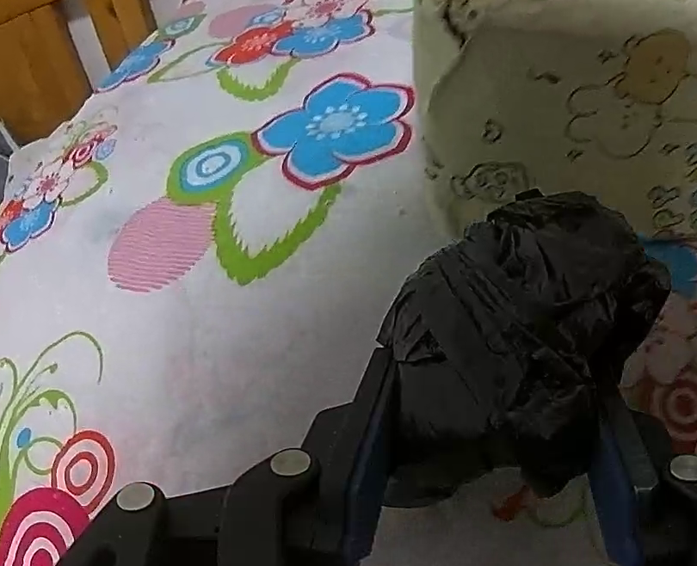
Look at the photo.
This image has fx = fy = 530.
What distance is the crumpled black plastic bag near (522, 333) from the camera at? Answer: 9 cm
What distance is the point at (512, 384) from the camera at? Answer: 9 cm
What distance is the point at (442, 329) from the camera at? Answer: 10 cm
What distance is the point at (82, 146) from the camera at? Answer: 31 cm
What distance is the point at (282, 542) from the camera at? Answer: 7 cm
